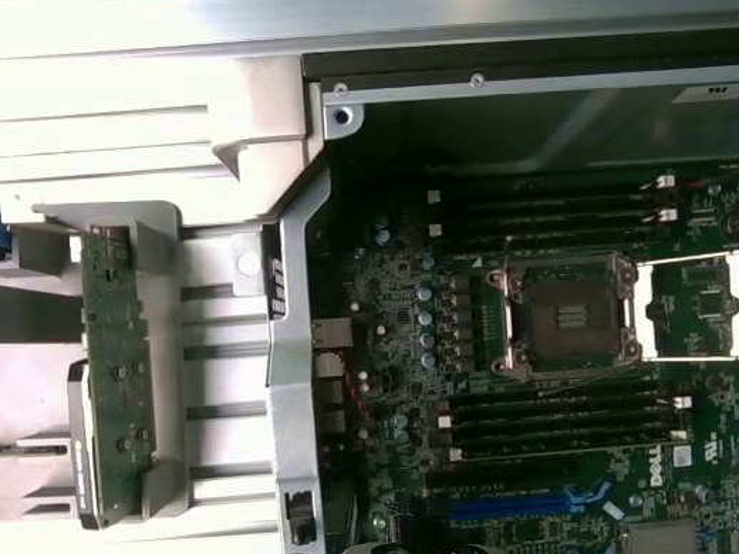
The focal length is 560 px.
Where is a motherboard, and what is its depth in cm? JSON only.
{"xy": [553, 374], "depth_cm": 35.3}
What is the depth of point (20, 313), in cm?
29.3
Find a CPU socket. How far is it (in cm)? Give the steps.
Location: (566, 308)
Endpoints: (502, 322), (632, 313)
Span in the image = √((632 - 502)² + (322 - 313)²) = 130 px
True span ≈ 8.3 cm
Depth = focal length · true span / span in the image = 560 · 8.3 / 130 = 35.8 cm
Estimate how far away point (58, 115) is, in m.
0.37
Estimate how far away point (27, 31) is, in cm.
36.4
